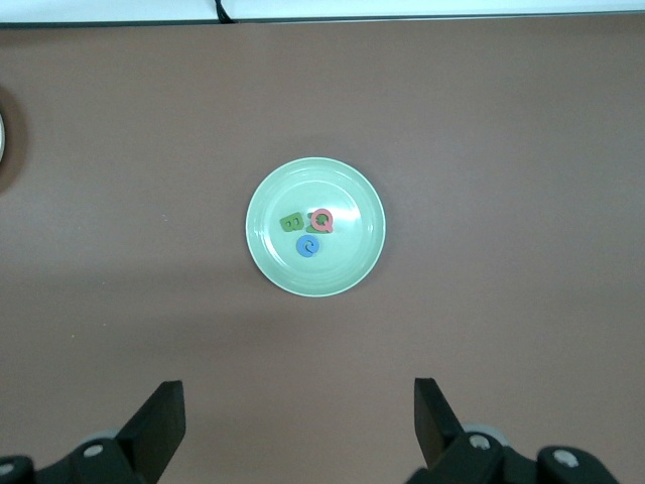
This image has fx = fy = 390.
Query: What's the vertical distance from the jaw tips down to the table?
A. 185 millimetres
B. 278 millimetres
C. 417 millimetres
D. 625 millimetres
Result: C
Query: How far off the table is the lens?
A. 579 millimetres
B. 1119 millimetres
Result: A
